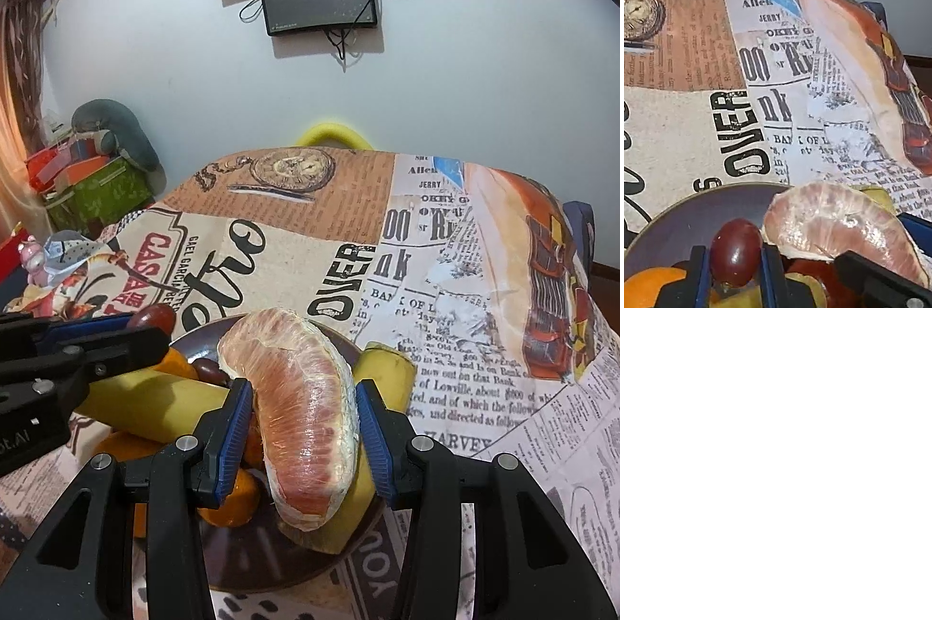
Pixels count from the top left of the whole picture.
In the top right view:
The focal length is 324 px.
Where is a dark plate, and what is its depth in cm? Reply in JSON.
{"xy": [665, 224], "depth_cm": 20.5}
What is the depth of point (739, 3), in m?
0.42
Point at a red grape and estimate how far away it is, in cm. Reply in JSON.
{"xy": [736, 260], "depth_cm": 11.3}
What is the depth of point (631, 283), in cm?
14.2
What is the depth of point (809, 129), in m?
0.32
